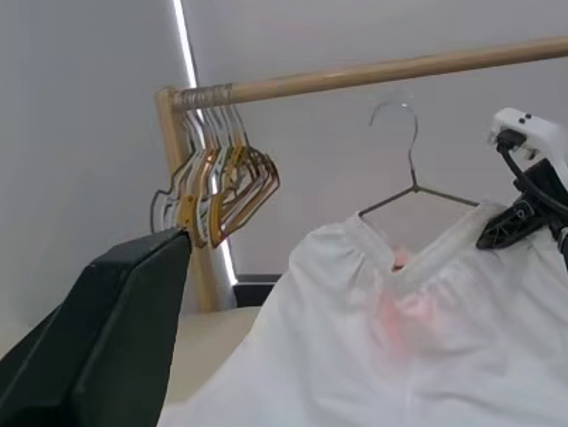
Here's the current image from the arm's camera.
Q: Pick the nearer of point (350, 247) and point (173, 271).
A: point (173, 271)
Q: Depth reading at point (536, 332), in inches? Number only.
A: 19.7
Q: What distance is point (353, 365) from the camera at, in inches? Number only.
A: 22.4
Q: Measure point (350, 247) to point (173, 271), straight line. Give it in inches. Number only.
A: 19.1
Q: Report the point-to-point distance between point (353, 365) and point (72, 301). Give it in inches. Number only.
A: 20.7
